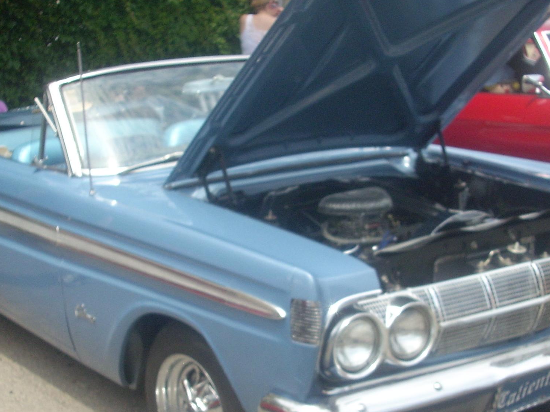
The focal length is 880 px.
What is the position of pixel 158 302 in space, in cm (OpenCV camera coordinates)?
(-41, 34, 312)

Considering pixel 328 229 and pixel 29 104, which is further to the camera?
pixel 29 104

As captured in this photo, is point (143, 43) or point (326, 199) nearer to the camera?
point (326, 199)

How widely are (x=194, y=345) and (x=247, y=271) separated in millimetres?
441

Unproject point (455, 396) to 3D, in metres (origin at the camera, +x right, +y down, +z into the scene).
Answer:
(0.56, 0.58, 2.71)

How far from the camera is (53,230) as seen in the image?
144 inches

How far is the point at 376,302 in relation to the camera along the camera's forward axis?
2679mm

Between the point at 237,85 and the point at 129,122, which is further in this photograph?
the point at 129,122

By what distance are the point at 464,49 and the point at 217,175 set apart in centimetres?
128

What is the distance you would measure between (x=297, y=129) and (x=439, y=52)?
73 cm

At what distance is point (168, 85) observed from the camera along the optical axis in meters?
4.22

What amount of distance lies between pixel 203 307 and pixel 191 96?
1.57 m

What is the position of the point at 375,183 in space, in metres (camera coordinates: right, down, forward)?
(0.48, -0.11, 4.21)

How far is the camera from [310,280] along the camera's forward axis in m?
2.59

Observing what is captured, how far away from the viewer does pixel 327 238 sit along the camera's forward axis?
11.8 feet

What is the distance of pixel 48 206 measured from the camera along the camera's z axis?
3.68m

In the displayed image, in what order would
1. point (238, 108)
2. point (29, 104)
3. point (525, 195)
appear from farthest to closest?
point (29, 104) > point (525, 195) > point (238, 108)

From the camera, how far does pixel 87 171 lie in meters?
3.71

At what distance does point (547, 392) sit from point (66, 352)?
199 centimetres

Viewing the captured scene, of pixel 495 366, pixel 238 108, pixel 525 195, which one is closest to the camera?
pixel 495 366

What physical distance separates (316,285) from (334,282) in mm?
58

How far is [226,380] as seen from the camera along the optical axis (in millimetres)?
2932

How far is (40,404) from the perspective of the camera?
4.09 meters
